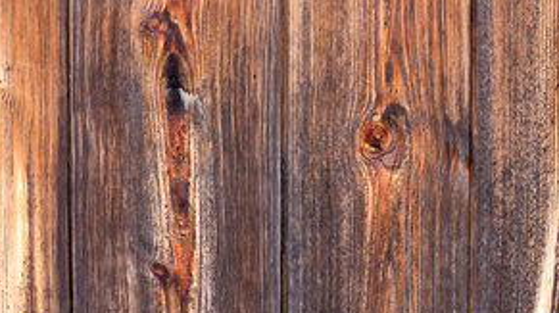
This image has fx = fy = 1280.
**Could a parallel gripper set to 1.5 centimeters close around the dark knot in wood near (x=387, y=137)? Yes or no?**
no

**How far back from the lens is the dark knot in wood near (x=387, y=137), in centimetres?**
98.6 centimeters

